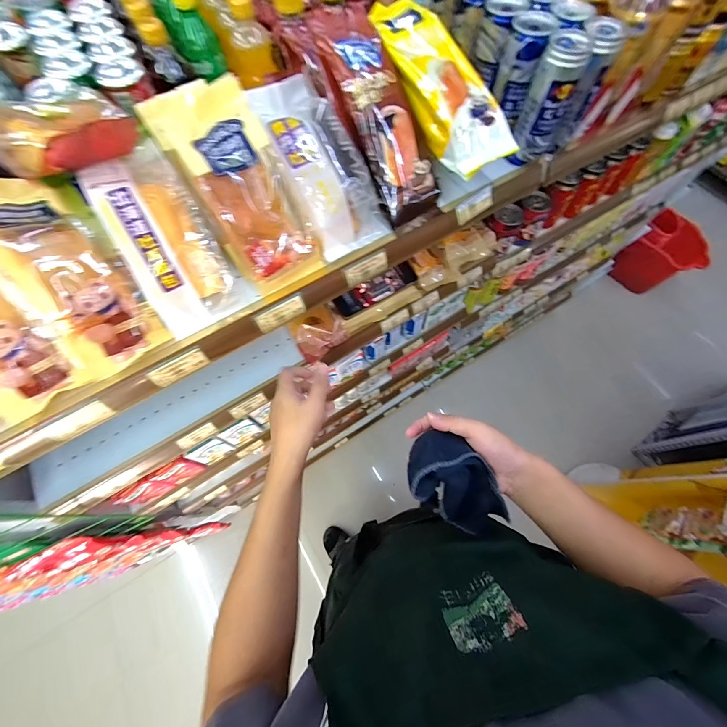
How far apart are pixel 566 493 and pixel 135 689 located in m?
1.863

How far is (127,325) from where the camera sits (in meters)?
0.337

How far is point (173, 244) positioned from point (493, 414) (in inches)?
90.22

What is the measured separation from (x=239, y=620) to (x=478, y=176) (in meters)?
0.629

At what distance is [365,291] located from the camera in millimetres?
580

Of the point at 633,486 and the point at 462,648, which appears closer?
the point at 462,648

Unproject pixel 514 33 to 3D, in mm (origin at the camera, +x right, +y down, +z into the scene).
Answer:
(178, -388, 382)

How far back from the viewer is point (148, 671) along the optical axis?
1309 mm

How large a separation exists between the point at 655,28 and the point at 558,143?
13.0 centimetres

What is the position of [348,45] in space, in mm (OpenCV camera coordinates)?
(-17, -368, 376)

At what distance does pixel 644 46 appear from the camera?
1.288 feet

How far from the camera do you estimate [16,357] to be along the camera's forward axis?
31.7 cm

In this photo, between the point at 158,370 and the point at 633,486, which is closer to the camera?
the point at 158,370

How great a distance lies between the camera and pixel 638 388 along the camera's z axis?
5.434 ft

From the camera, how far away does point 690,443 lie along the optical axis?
140.0cm

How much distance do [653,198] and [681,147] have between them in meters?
0.287

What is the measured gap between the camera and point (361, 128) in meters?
0.387

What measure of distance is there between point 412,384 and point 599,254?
3.077ft

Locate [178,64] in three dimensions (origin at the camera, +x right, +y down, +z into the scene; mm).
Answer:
(-265, -428, 465)

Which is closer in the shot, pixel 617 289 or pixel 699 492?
pixel 699 492

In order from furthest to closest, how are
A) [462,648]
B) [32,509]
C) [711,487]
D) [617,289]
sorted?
[617,289], [711,487], [32,509], [462,648]

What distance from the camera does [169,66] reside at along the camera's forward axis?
46.0 cm

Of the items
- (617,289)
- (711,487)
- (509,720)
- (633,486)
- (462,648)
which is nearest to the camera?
(509,720)
